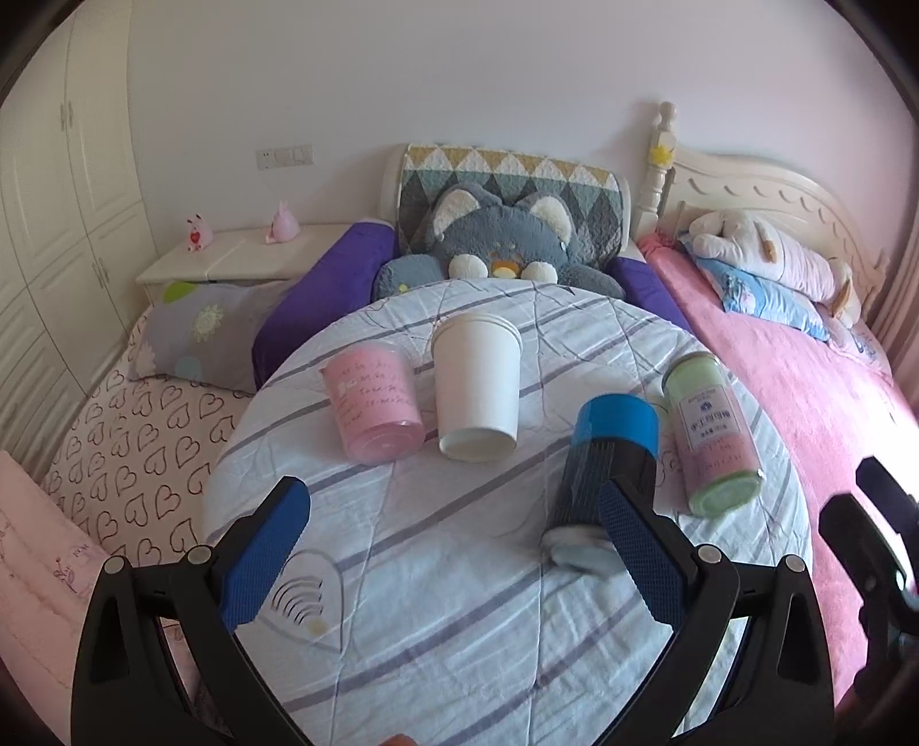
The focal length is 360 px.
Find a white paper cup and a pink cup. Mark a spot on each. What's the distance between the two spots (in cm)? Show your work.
White paper cup: pixel (477, 350), depth ≈ 24.8 cm
Pink cup: pixel (371, 376), depth ≈ 23.1 cm
Offset in the image plane ≈ 7.3 cm
Depth offset = 24.8 − 23.1 = 1.7 cm
Total distance = √(offset in the image plane² + depth offset²) = √(7.3² + 1.7²) = 7.5 cm
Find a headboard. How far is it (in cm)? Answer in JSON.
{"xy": [684, 185], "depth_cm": 88.1}
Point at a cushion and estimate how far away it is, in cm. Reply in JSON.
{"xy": [202, 327], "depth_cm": 82.4}
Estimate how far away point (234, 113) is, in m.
0.87
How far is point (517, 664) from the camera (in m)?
0.15
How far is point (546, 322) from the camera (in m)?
0.38
